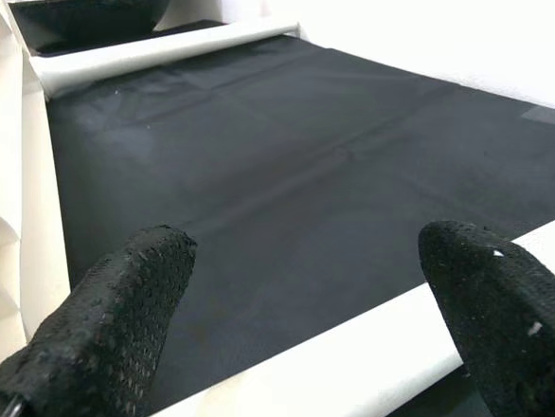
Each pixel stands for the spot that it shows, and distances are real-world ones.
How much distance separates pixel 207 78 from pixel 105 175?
279 mm

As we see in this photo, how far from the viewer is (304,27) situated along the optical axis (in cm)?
70.4

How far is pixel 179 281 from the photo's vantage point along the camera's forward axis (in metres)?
0.09

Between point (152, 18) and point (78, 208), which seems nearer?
point (78, 208)

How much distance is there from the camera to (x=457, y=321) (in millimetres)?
83

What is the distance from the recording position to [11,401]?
5.1 cm

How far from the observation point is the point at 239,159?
38.9 centimetres

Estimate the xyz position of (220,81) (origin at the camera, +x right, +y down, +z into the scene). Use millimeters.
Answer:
(-86, -192, 578)

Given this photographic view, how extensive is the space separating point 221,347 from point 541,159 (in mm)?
311

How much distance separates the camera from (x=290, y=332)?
0.22 meters

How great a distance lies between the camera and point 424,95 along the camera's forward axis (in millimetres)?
467

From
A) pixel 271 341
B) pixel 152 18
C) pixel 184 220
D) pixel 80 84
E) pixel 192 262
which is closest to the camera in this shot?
pixel 192 262

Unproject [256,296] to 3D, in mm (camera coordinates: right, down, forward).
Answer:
(-13, 55, 244)

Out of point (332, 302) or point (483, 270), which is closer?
point (483, 270)

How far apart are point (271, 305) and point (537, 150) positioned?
11.26 inches

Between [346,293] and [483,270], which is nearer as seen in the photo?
[483,270]

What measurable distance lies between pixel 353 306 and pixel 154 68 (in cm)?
56.7

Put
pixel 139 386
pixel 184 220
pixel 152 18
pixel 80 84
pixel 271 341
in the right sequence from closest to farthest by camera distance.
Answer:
pixel 139 386 < pixel 271 341 < pixel 184 220 < pixel 80 84 < pixel 152 18

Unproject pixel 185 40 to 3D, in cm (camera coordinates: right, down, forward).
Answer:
(-15.4, -28.0, 63.7)

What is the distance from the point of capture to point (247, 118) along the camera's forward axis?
465 mm

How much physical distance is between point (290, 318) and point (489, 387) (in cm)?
16.0

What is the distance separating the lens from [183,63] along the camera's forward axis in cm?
66.0

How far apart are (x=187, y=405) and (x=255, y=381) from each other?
2.7 cm
